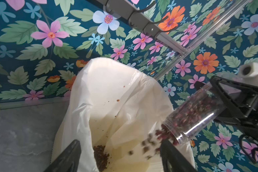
[request] Which is farther from the spot the photo was taken from, the jar at (194, 113) or the white liner at (107, 88)?
[reply] white liner
[request] wondering how long the jar at (194, 113) is
Measure in cm. No need to be exact. Just the number.
[reply] 11
